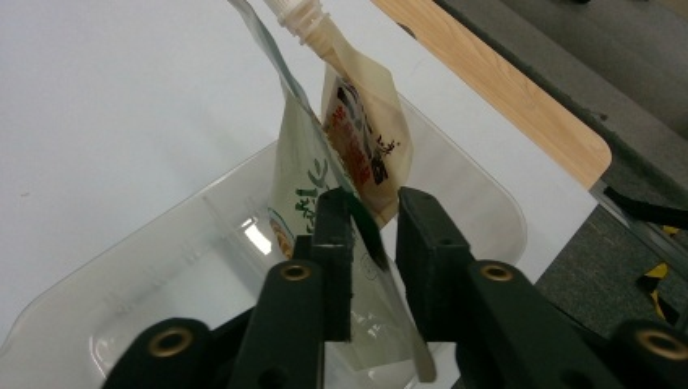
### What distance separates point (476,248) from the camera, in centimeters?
Approximately 21.9 centimeters.

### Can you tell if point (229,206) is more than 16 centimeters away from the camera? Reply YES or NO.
YES.

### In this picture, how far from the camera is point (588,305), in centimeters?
Approximately 95.7 centimeters.

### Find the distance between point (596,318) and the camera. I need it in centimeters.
Approximately 94.7 centimeters.

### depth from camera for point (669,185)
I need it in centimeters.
Approximately 113.9 centimeters.

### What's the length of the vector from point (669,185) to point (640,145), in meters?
Approximately 0.158 meters.

